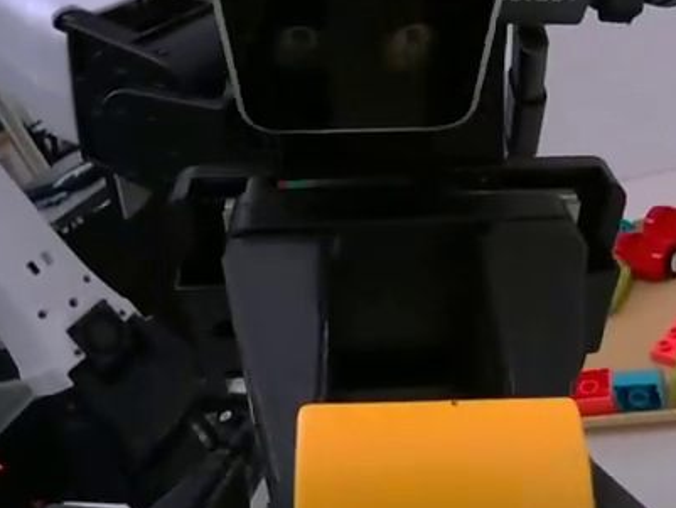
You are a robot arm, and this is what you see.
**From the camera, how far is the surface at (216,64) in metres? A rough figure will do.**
approx. 0.24 meters

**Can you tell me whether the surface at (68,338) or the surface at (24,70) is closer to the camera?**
the surface at (24,70)

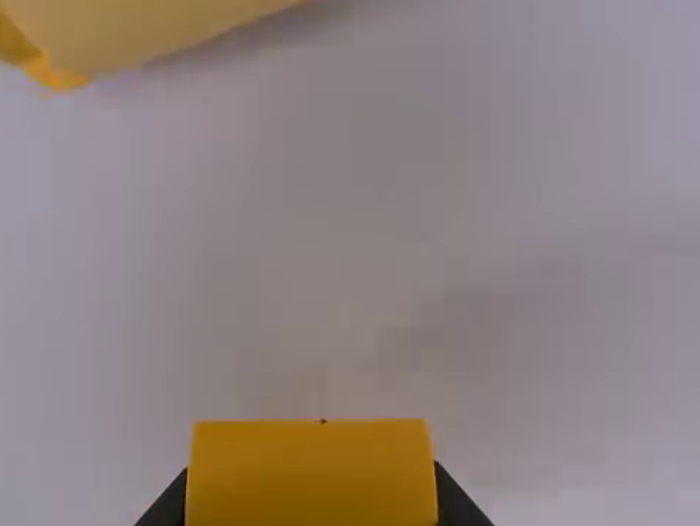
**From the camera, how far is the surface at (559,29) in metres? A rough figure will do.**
approx. 0.10 meters

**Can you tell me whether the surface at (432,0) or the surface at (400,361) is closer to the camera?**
the surface at (432,0)

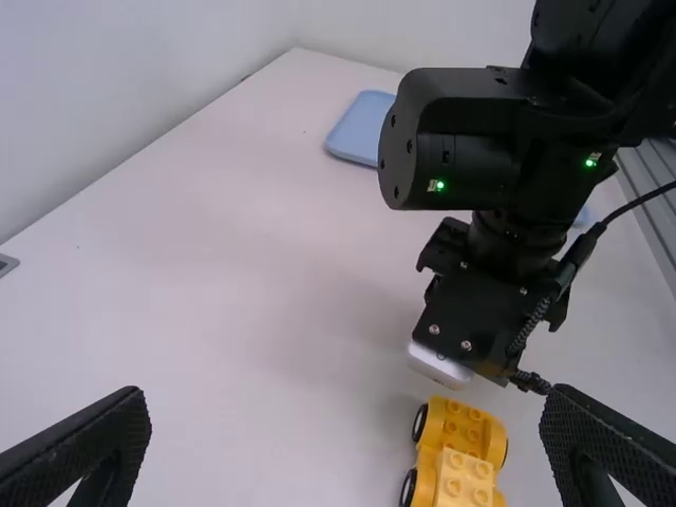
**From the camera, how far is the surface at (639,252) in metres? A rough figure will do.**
approx. 0.53 meters

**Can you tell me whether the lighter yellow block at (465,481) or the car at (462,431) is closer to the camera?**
the lighter yellow block

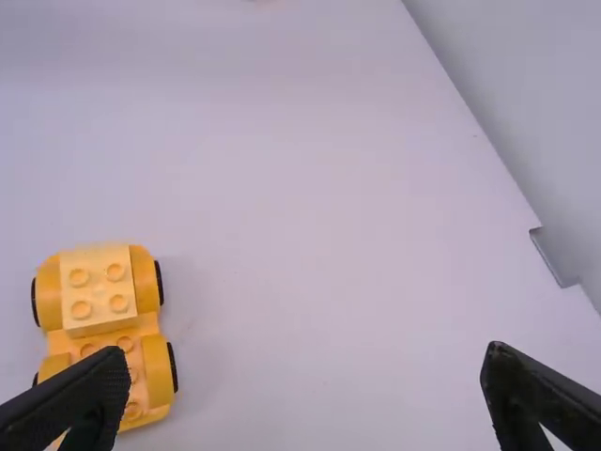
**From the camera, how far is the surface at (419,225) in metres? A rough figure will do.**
approx. 0.33 meters

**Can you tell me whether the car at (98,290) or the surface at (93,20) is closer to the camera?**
the car at (98,290)

